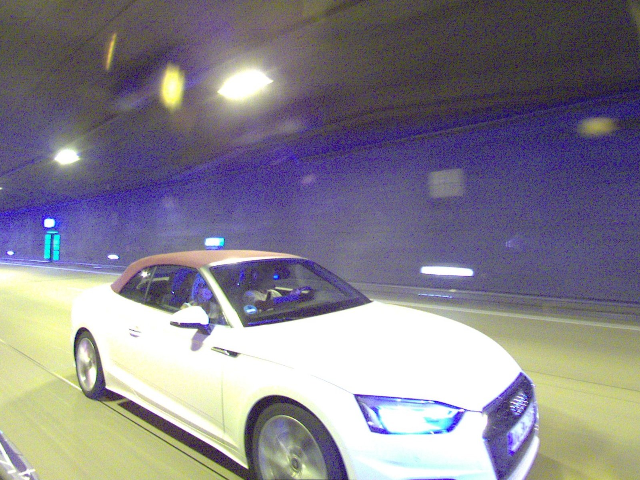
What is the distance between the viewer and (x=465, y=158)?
405 inches

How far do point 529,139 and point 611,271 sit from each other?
10.7 feet

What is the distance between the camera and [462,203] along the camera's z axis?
10278 mm

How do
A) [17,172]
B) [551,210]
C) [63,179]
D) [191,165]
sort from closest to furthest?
[551,210] < [191,165] < [17,172] < [63,179]

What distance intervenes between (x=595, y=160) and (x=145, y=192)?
775 inches

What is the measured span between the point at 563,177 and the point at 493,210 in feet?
5.19

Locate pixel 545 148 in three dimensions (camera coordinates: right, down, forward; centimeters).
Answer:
(507, -200, 910)

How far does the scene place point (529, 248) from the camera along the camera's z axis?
9269 millimetres

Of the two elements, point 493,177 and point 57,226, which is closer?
point 493,177

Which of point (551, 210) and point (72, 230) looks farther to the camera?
point (72, 230)

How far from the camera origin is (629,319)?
719cm

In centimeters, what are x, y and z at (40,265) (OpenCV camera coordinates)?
(-1962, 170, 2758)

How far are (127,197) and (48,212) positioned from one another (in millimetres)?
12859

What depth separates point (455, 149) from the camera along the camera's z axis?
10.4 m

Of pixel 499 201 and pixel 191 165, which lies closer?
pixel 499 201

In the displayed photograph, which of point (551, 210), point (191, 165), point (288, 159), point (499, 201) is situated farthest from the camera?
point (191, 165)

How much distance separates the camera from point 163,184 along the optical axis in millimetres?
19576

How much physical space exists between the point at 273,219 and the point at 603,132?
995 centimetres

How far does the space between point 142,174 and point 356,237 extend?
1216 cm

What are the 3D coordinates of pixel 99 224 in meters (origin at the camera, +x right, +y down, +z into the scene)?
(-13.67, -0.93, 24.46)

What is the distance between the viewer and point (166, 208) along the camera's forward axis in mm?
19623

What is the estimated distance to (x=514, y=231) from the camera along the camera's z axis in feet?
31.1

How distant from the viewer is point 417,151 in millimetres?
11121
